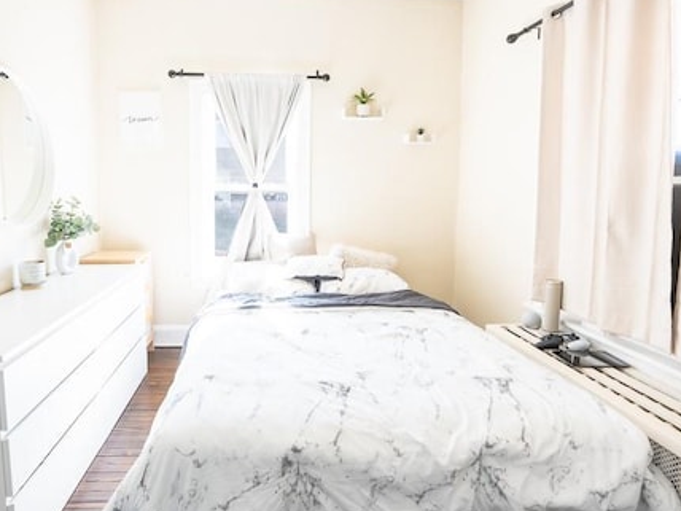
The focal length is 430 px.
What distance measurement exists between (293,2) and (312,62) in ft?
1.54

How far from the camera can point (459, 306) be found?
3.66 m

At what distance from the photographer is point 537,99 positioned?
2.58 metres

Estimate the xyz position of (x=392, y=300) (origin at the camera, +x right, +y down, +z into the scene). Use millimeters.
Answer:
(281, 253, 2629)

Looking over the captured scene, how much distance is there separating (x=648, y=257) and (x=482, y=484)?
105cm

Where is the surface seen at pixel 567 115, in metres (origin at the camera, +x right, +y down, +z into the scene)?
(1.05, -0.68, 2.16)

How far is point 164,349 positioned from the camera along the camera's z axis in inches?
130

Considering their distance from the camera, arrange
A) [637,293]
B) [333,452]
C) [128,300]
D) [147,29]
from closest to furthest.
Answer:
[333,452]
[637,293]
[128,300]
[147,29]

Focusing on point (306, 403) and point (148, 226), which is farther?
point (148, 226)

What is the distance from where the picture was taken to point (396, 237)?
354 cm

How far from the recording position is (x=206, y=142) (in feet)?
10.5

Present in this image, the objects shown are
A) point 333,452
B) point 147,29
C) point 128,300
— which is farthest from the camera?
point 147,29

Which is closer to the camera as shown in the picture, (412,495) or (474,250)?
(412,495)

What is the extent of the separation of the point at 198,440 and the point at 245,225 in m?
2.11

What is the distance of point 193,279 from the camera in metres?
3.29

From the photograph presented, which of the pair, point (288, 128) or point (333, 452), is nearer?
point (333, 452)

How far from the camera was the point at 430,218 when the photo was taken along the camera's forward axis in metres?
3.57

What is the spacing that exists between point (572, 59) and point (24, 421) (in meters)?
2.69

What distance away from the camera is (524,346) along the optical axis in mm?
2157

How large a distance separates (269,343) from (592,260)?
1456mm

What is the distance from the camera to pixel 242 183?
3.32m

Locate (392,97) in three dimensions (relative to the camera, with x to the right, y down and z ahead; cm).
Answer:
(38, -125, 335)

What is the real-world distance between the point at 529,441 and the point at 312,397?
26.0 inches
